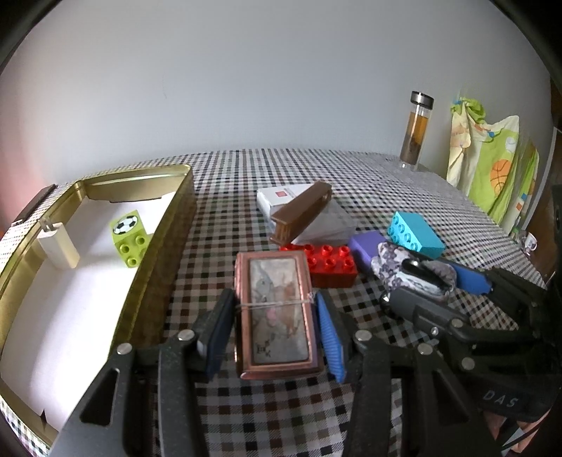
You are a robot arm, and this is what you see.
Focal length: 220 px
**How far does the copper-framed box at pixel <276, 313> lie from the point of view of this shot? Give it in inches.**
About 4.1in

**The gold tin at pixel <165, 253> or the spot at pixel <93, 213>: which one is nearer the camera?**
The gold tin at pixel <165, 253>

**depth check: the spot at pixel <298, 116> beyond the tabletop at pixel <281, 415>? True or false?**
True

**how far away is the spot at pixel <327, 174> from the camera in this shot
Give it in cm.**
About 36.0cm

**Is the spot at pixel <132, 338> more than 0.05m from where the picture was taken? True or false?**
True

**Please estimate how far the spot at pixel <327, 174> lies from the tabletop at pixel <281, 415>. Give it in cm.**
About 35.5cm

